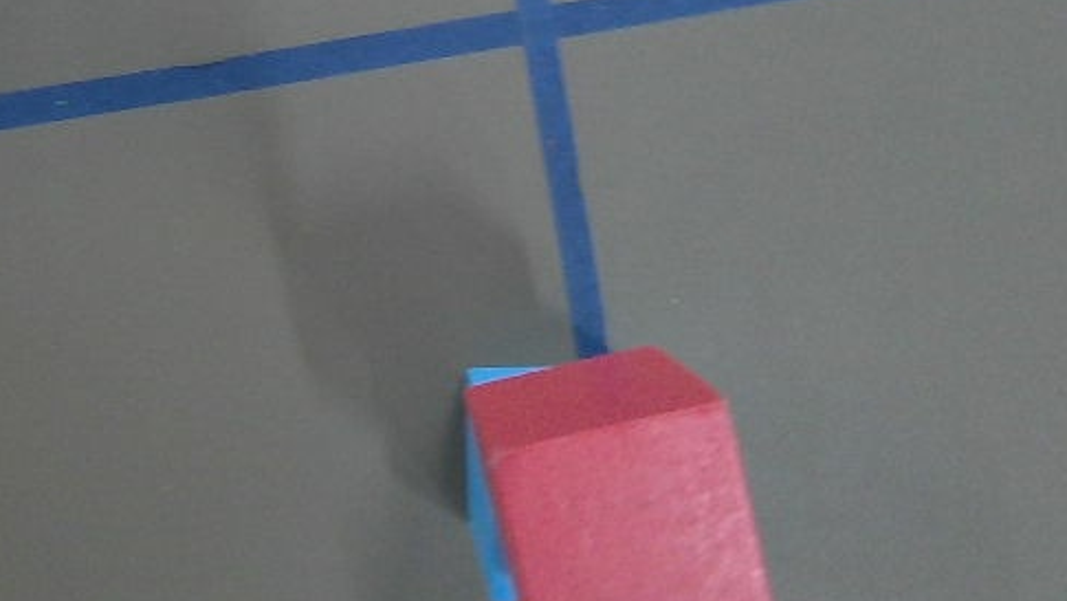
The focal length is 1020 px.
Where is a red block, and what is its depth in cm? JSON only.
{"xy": [610, 454], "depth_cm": 20.2}
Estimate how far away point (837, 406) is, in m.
0.28
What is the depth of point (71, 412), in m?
0.27
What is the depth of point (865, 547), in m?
0.28
